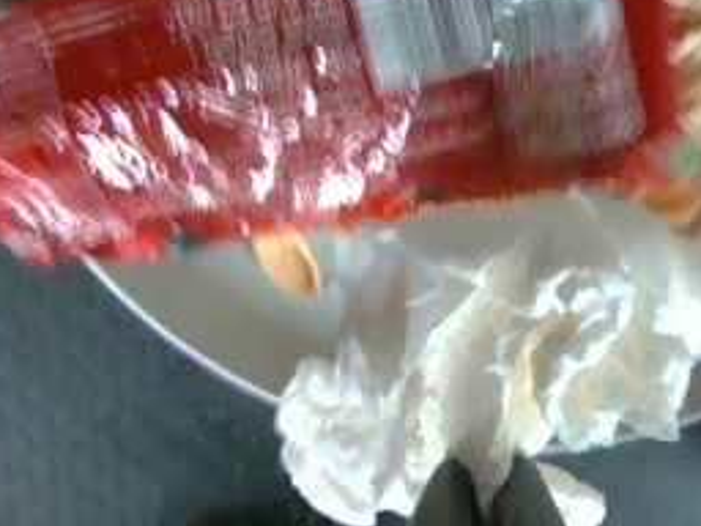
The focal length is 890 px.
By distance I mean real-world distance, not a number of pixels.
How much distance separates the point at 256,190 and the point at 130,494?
100mm

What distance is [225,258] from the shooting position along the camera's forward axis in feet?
0.559

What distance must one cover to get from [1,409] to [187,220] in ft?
0.269

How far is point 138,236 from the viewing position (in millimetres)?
138

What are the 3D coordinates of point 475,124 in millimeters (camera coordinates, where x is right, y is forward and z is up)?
(16, 114, 18)

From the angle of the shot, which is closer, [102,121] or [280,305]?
[102,121]

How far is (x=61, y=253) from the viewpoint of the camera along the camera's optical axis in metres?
0.146

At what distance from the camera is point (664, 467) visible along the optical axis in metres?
0.197

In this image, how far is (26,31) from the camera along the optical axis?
125 millimetres

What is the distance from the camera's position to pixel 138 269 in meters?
0.163

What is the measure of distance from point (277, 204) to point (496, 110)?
0.110 feet

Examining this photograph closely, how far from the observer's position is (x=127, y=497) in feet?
0.658

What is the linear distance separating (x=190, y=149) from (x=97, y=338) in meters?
0.073

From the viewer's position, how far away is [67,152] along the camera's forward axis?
129 millimetres

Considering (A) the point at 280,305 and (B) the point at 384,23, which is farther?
(A) the point at 280,305

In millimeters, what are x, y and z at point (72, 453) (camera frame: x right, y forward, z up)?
(-55, 196, -38)

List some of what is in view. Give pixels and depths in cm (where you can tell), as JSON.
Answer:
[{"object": "red snack wrapper", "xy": [277, 67], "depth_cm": 11.6}, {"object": "crumpled white paper", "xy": [521, 341]}]
